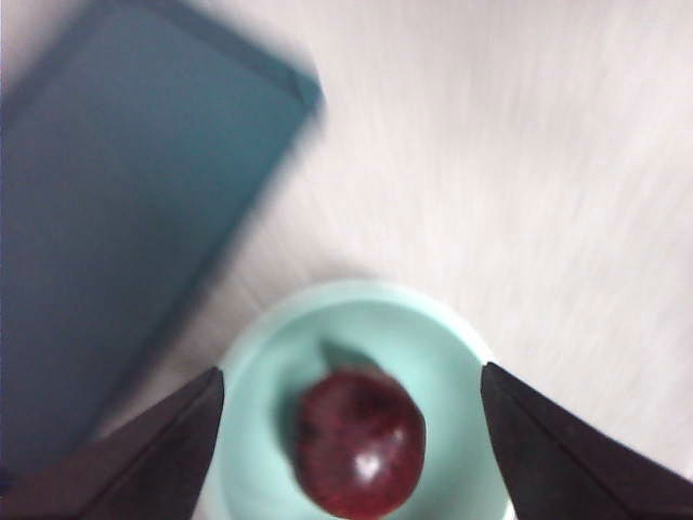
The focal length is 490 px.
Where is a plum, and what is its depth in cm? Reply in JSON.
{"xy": [360, 442], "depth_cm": 18.6}
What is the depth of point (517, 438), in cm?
10.0
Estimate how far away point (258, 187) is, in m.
0.265
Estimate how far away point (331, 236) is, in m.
0.265
